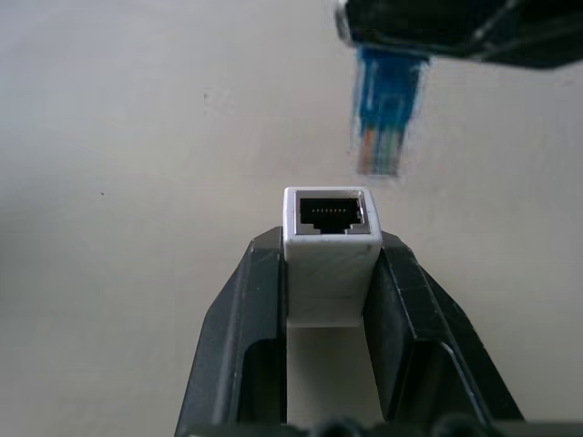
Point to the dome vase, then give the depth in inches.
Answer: The camera can't see the dome vase from here.
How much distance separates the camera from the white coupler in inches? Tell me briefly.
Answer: Measured from the camera, the white coupler is 3.0in away.
